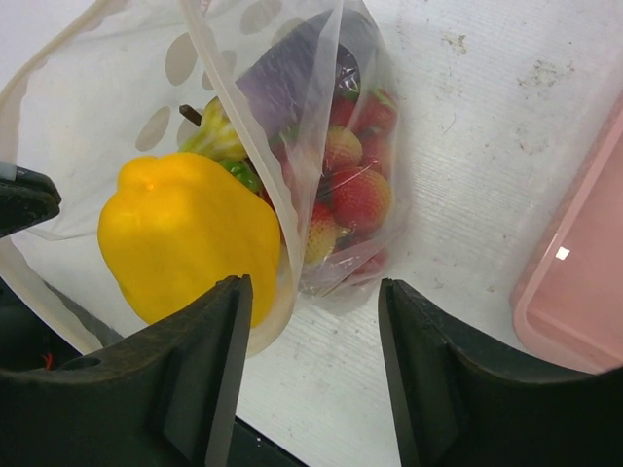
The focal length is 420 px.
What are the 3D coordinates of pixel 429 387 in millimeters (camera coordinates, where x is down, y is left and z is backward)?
(29, -22, -78)

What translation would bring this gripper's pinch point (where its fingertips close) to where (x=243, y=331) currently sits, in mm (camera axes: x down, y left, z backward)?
(12, 22, 18)

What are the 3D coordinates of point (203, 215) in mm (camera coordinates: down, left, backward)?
(-7, 40, -161)

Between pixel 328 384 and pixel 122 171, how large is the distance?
0.238 m

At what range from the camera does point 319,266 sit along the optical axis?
0.788ft

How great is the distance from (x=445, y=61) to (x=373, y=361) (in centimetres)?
23.8

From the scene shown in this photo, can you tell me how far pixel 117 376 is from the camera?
6.2 centimetres

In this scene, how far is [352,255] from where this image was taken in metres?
0.258

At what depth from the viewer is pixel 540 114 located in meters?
0.298

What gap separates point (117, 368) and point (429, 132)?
0.297 meters

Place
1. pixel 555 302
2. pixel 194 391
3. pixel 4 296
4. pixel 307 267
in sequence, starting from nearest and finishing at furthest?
pixel 194 391, pixel 307 267, pixel 555 302, pixel 4 296

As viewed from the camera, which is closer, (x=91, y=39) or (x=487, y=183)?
(x=91, y=39)

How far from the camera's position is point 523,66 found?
303 millimetres

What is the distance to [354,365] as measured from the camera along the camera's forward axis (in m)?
0.331

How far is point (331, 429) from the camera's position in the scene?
33.5 centimetres

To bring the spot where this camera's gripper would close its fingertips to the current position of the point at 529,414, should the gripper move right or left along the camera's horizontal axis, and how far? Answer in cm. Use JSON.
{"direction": "right", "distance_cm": 2.4}

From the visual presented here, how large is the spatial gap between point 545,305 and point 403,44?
0.223 m

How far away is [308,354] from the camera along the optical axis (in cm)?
34.3

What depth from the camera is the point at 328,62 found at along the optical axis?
221 mm

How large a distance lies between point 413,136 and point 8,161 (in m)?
0.258

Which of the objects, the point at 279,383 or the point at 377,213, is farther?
the point at 279,383

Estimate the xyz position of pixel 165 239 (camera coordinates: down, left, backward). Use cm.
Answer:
(0.2, 5.3, -15.7)

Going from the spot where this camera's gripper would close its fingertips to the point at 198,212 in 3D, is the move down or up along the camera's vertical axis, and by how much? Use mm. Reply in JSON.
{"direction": "up", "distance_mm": 26}

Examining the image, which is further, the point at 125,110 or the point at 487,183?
the point at 487,183

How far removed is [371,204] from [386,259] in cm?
9.1

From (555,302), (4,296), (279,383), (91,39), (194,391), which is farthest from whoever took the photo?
(4,296)

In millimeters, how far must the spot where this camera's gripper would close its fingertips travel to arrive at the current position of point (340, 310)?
193
